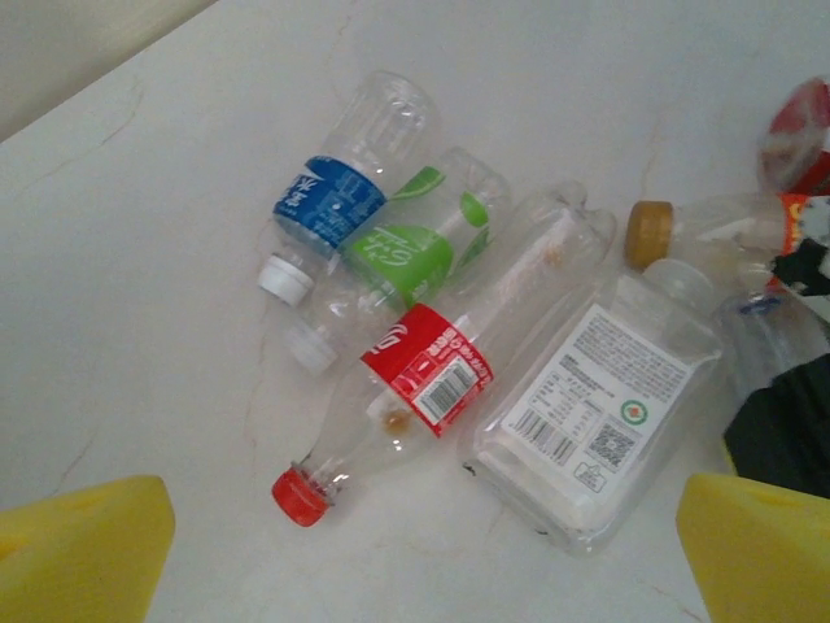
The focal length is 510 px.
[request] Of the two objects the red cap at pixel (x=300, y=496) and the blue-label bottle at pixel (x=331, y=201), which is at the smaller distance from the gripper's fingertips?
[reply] The red cap
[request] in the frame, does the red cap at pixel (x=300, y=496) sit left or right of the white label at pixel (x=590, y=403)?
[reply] Left
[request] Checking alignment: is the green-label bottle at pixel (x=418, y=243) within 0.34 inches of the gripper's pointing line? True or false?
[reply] False
